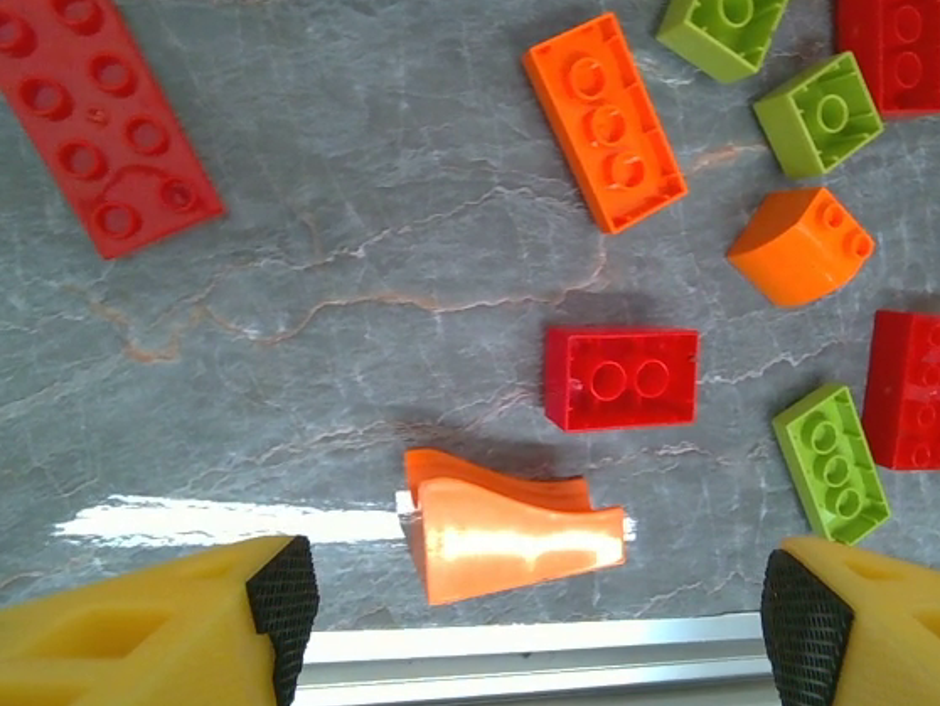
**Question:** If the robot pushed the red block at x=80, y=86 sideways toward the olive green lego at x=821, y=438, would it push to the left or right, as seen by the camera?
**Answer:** Right.

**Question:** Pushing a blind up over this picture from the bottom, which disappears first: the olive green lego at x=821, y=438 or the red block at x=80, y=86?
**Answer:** The olive green lego.

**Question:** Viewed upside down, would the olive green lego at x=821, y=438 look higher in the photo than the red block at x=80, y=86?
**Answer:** Yes.

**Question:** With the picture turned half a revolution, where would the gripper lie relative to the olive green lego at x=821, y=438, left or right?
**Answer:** Right.

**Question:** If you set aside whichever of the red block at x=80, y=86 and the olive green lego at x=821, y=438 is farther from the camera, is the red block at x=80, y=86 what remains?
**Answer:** Yes.

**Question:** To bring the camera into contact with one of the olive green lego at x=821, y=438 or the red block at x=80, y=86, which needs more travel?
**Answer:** The olive green lego.

